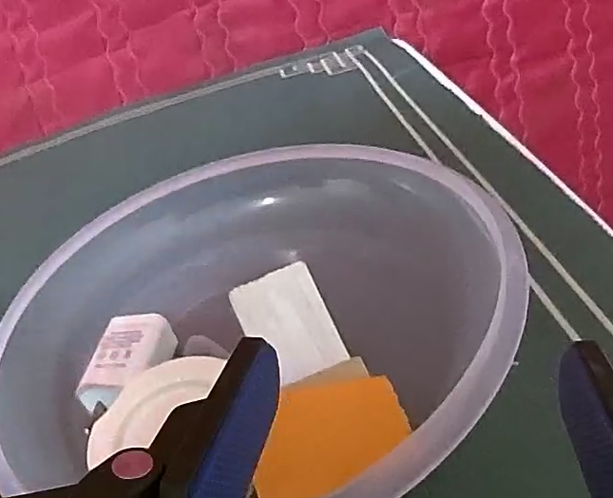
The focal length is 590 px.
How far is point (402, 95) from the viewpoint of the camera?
1.393 feet

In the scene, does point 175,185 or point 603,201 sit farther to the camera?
point 603,201

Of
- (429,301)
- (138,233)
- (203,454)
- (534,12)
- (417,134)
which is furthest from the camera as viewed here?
(534,12)

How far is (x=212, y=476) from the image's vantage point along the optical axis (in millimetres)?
83

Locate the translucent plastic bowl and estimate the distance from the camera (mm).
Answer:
[488,220], 220 mm

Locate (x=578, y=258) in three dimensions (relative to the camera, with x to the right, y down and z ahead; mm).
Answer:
(117, 5, 235)

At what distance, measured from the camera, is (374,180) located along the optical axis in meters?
0.281

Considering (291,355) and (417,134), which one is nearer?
(291,355)

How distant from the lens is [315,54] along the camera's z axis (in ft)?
1.848

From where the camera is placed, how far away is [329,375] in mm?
187

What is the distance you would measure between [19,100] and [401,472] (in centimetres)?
58.6

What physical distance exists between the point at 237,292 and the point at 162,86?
17.32 inches

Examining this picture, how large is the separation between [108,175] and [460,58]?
38.3 cm

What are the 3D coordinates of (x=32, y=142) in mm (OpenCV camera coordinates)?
(-302, -107, 583)

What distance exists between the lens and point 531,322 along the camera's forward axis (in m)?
0.214

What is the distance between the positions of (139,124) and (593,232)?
41.2 cm

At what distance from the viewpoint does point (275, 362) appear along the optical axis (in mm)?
118

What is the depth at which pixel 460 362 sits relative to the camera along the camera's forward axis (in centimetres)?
19.4
